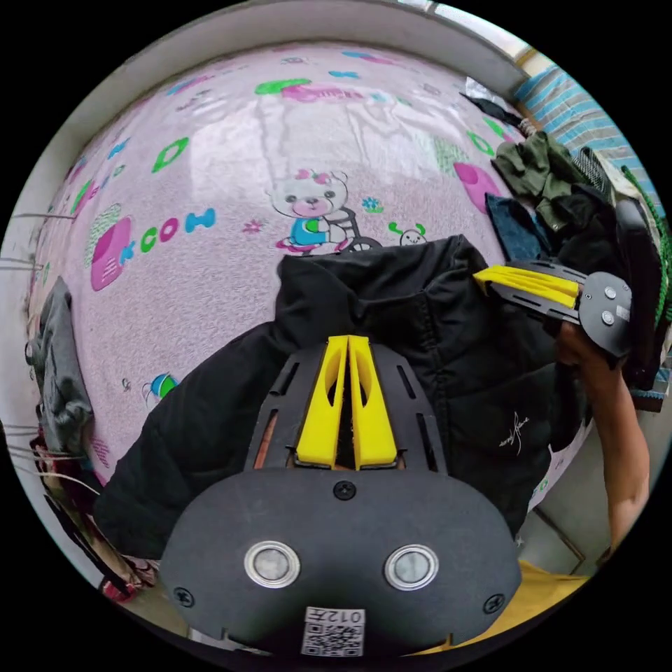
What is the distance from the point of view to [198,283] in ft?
0.724

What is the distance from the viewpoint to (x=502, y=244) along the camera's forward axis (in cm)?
26.8

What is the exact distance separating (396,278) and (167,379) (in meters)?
0.339

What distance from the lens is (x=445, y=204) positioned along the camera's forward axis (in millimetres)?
257

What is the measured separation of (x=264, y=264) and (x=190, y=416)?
204mm

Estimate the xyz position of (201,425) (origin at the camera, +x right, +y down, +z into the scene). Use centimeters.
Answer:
(-15.1, 9.4, 17.6)

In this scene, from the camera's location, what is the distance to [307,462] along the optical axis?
60 mm

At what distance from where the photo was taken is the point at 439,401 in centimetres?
22.9

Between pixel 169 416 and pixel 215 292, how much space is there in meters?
0.166

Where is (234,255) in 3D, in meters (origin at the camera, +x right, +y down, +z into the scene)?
(-0.136, -0.113, 0.226)

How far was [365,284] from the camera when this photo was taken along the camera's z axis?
0.702 feet

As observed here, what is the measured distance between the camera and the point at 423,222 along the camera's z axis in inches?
9.96

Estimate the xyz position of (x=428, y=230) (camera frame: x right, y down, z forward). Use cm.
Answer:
(13.7, -16.8, 25.4)

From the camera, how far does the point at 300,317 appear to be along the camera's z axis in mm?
185

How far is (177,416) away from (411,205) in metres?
0.431

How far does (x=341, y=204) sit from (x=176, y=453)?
0.400 meters

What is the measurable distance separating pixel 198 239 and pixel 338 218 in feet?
0.664

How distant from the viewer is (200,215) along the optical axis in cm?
21.5
